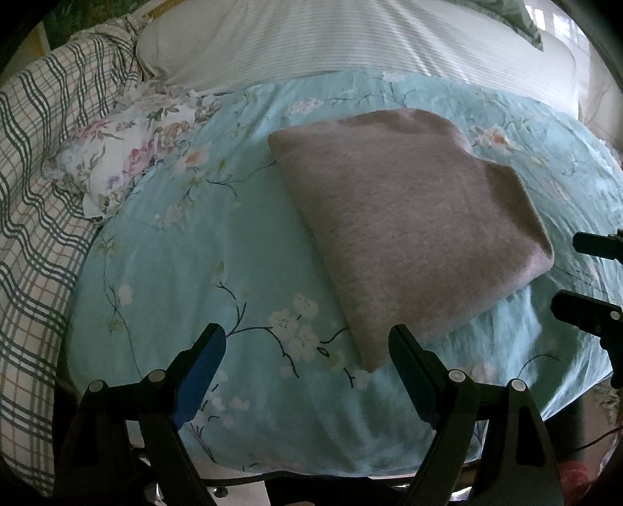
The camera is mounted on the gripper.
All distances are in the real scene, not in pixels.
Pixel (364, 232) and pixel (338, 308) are 6.1cm apart.
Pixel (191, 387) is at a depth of 7.3cm.
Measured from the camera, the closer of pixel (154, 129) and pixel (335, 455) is pixel (335, 455).
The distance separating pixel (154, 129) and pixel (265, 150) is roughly 30.3cm.
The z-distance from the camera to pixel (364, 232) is 17.8cm.
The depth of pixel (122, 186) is 35.9cm.
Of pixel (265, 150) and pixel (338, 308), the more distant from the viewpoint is pixel (265, 150).
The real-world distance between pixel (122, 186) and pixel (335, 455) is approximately 53.6cm.
